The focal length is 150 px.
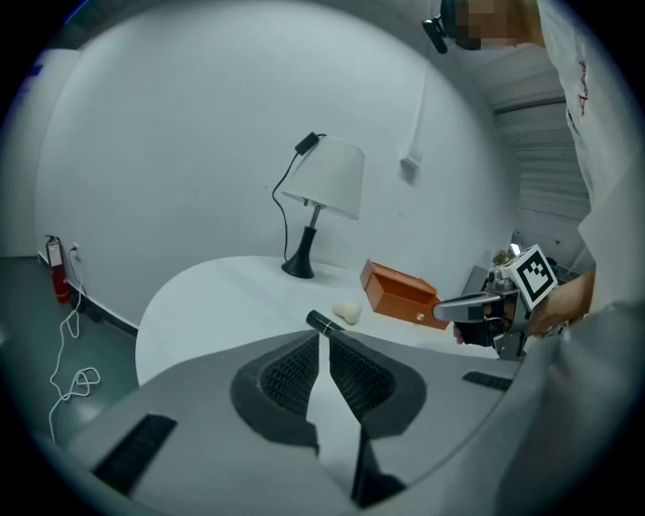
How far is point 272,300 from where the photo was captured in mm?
266

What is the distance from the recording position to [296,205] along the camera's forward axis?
52.3 centimetres

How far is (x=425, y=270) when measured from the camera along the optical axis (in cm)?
79.4

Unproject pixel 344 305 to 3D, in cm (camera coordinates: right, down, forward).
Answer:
(3.4, 9.6, 27.7)

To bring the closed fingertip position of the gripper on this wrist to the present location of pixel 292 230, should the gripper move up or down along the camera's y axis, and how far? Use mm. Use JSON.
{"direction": "up", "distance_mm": 146}

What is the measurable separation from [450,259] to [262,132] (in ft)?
4.008

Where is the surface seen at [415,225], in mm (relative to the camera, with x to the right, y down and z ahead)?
(449, -151, 687)

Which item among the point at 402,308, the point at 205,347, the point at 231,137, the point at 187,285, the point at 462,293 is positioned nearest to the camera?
the point at 205,347

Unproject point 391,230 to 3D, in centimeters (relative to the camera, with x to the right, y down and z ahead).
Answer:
(30.1, -11.6, 65.9)

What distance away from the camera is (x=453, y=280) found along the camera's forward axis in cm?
91.1

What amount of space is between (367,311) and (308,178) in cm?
33.1

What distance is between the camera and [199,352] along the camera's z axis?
0.118 meters

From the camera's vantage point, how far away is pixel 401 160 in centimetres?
57.2

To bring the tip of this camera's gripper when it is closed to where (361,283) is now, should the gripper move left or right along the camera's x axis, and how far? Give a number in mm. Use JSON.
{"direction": "right", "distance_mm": 118}

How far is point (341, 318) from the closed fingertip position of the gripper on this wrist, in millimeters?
186

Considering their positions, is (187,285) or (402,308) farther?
(402,308)

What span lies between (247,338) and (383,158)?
73.2 cm

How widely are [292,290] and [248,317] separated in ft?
0.438

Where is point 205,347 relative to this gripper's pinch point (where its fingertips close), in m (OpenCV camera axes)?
(-0.144, 0.050, 0.018)

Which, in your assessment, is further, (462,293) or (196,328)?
(462,293)

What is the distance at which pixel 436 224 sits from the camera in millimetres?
722

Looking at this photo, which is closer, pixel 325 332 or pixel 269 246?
pixel 325 332

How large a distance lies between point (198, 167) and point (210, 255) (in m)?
0.330

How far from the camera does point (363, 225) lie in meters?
0.618

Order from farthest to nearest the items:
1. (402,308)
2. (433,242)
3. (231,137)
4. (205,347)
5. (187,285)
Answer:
1. (433,242)
2. (231,137)
3. (402,308)
4. (187,285)
5. (205,347)

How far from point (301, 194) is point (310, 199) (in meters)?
0.024

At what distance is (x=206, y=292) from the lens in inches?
8.33
